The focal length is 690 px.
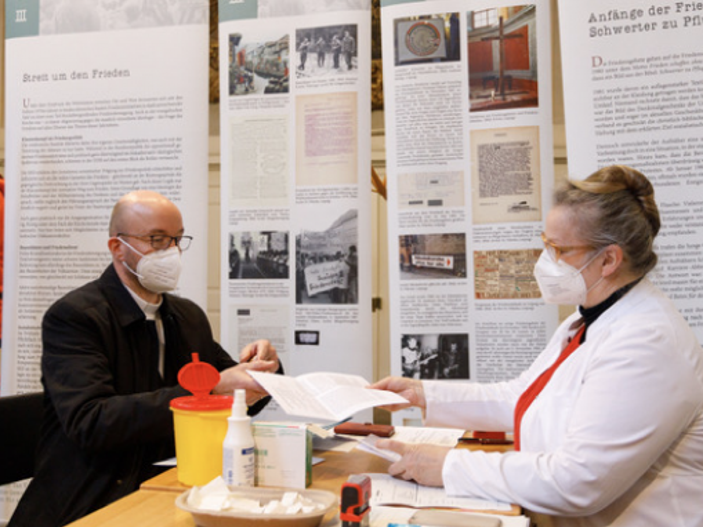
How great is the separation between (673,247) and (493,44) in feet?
3.86

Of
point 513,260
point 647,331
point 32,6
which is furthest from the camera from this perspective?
point 32,6

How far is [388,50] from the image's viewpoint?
3.20m

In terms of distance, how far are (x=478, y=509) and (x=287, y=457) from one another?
407 mm

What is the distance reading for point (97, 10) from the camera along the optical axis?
3513 millimetres

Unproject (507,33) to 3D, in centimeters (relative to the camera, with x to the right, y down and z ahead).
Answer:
(70, -103, 304)

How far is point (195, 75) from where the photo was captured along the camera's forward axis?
134 inches

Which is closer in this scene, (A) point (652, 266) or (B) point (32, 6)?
(A) point (652, 266)

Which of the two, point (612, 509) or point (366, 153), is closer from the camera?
point (612, 509)

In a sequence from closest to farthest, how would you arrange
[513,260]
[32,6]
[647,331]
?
[647,331] < [513,260] < [32,6]

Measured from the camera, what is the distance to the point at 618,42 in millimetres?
2912

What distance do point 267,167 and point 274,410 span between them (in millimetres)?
1157

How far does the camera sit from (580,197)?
1657mm

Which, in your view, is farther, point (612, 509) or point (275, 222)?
point (275, 222)

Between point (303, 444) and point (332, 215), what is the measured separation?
187 cm

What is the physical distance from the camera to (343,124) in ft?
10.6

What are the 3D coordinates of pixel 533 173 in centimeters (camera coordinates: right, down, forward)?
(80, -40, 302)

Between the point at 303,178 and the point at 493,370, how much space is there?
1247 mm

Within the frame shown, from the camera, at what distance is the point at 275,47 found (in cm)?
333

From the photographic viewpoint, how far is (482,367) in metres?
3.04

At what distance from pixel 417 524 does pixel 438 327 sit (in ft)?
6.22

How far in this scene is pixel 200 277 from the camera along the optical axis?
3347 mm

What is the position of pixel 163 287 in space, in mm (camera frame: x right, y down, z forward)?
(-635, 81, 2330)
